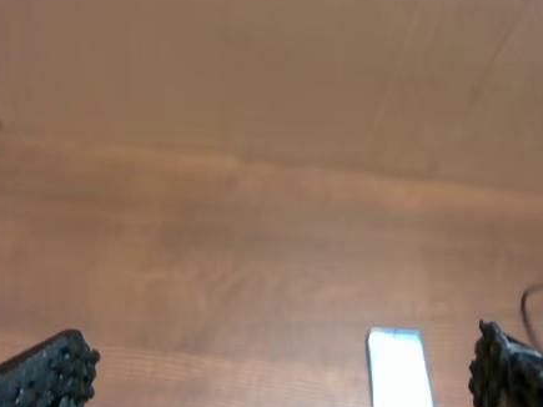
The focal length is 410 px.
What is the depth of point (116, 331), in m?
0.54
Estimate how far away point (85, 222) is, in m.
0.64
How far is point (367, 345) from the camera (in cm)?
56.0
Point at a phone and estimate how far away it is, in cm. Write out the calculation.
Pixel: (397, 360)
Edge pixels: (371, 382), (429, 377)
Apparent size = √((429 - 371)² + (382 - 377)²) = 58 px
Physical size ≈ 7.9 cm
Depth = focal length · physical size / apparent size = 410 · 7.9 / 58 = 55.8 cm
